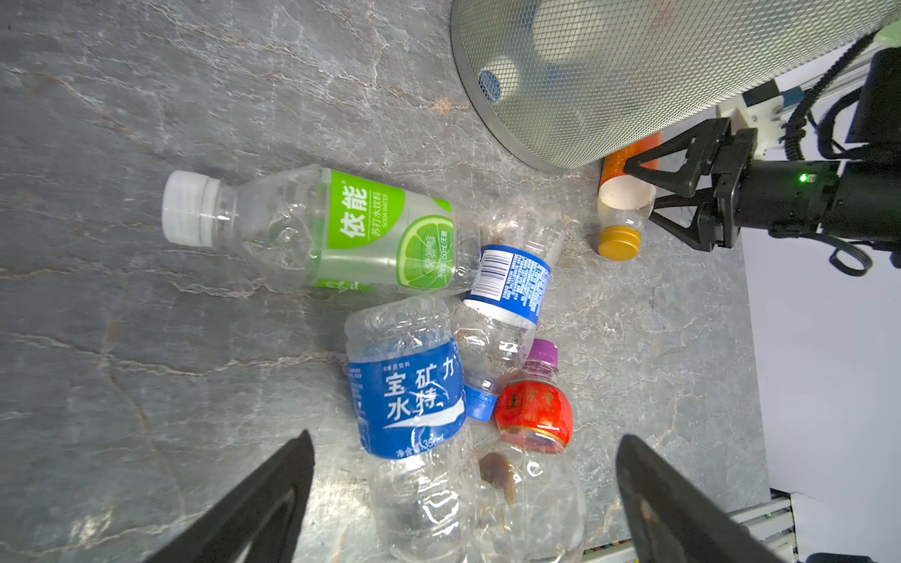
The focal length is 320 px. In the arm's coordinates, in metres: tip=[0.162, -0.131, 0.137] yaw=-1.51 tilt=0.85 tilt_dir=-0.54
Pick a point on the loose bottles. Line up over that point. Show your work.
Loose bottles: at (409, 389)
Where the gripper would land: (363, 411)
Error right in the picture: about 0.018 m
Error up in the picture: about 0.011 m
Picture right, in the arm's axes = (cos(yaw), sin(yaw)) = (cos(-1.51), sin(-1.51)) = (0.061, -0.998)
Picture up, in the arm's axes = (-sin(yaw), cos(yaw)) = (0.998, 0.061)
Move = error right * picture right + error up * picture up = 0.018 * (0.061, -0.998) + 0.011 * (0.998, 0.061) = (0.012, -0.017) m
New position = tip + move = (0.162, -0.131) + (0.012, -0.017) = (0.174, -0.148) m
Distance to move = sqrt(0.012^2 + (-0.017)^2) = 0.021 m
Lined up before the move (within 0.02 m)? 0.021 >= 0.02, so no
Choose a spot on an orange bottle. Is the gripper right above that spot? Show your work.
Orange bottle: at (627, 194)
Where the gripper would land: (363, 411)
Error right in the picture: about 0.277 m
Error up in the picture: about 0.182 m
Picture right, in the arm's axes = (cos(yaw), sin(yaw)) = (cos(-1.51), sin(-1.51)) = (0.061, -0.998)
Picture up, in the arm's axes = (-sin(yaw), cos(yaw)) = (0.998, 0.061)
Move = error right * picture right + error up * picture up = 0.277 * (0.061, -0.998) + 0.182 * (0.998, 0.061) = (0.199, -0.265) m
New position = tip + move = (0.162, -0.131) + (0.199, -0.265) = (0.361, -0.396) m
Distance to move = sqrt(0.199^2 + (-0.265)^2) = 0.331 m
Lined up (within 0.02 m)? 0.331 >= 0.02, so no
